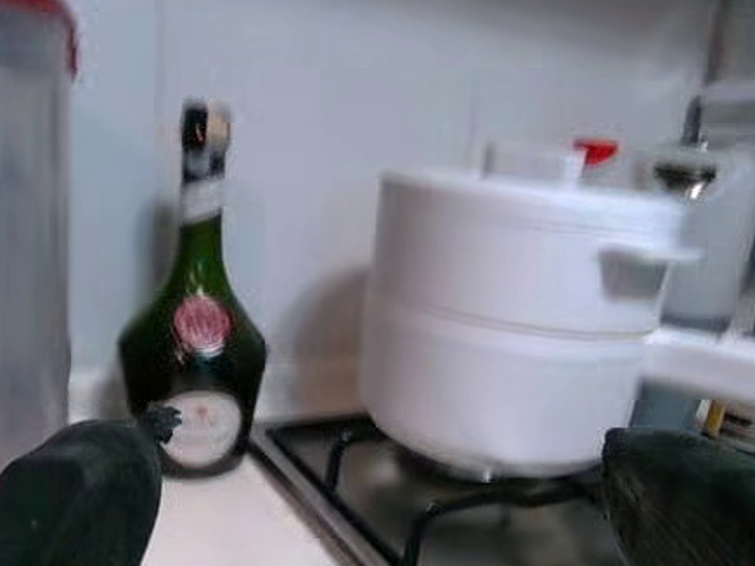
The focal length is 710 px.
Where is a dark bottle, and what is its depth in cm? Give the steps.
Position in the image: (194, 350)
Opposite edges: (193, 102), (193, 475)
Apparent size = 475 - 102 = 373 px
Actual size: about 23.1 cm
Distance = focal length * actual size / apparent size = 710 * 23.1 / 373 = 44.0 cm
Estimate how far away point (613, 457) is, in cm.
9.7
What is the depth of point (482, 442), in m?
0.404
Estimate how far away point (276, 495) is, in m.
0.474
